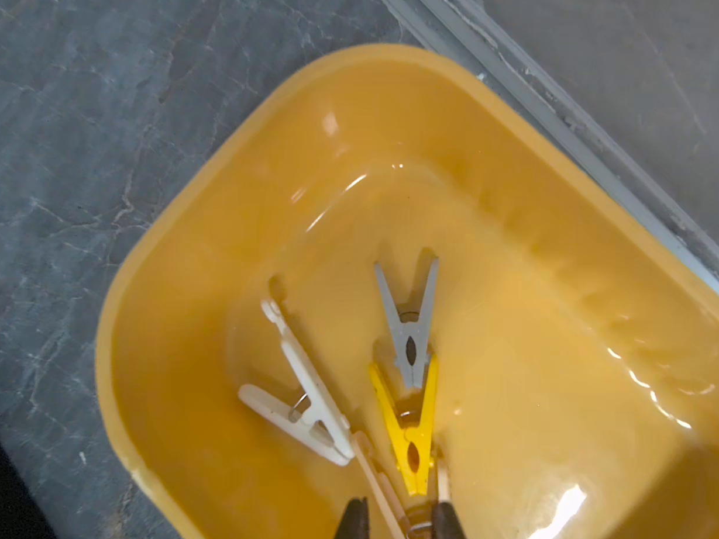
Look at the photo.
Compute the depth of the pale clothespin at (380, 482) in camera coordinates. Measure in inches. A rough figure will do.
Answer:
approx. 7 inches
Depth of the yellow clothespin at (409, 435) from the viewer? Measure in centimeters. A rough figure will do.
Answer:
approx. 16 centimeters
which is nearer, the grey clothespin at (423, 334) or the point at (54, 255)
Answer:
the grey clothespin at (423, 334)
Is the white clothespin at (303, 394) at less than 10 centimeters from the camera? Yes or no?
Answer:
no
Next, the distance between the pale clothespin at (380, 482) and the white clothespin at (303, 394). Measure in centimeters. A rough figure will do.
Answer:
approx. 5 centimeters
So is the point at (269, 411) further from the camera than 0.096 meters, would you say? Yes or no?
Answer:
yes
